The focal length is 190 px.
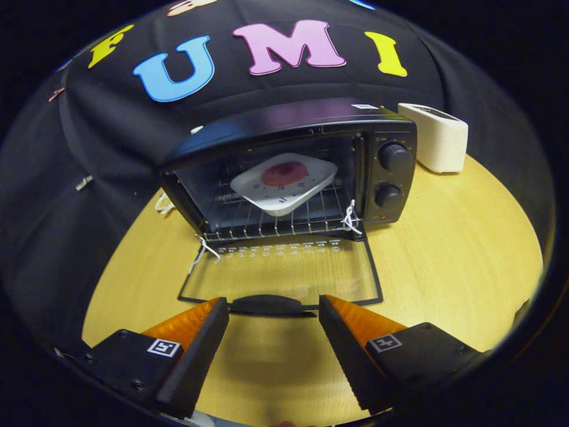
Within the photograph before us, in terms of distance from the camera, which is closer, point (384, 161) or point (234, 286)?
point (384, 161)

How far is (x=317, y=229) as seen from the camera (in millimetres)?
257

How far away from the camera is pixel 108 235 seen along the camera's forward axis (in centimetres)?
59.3

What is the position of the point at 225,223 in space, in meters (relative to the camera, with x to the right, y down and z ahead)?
(-0.100, 0.020, 0.318)

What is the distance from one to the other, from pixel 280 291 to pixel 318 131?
8.87 inches

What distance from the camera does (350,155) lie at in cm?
21.9

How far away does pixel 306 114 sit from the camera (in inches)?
8.21

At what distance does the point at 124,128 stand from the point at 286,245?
81.9 centimetres

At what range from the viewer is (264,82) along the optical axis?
20.89 inches

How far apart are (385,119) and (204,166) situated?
0.957ft

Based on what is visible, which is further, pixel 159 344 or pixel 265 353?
pixel 265 353

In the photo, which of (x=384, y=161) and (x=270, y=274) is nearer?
(x=384, y=161)

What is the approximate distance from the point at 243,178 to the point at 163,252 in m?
0.249

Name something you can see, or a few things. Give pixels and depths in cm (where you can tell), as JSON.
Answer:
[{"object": "wooden table", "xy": [458, 249]}, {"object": "white square plate", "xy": [285, 182], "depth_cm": 30.4}, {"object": "cream-coloured box-shaped appliance", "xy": [437, 137]}, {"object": "wire rack", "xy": [274, 222]}]

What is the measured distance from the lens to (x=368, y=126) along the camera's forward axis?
16.4cm

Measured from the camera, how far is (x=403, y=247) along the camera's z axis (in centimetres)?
25.1

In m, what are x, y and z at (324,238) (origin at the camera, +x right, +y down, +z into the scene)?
(0.063, 0.044, 0.300)

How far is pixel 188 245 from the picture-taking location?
35.0cm
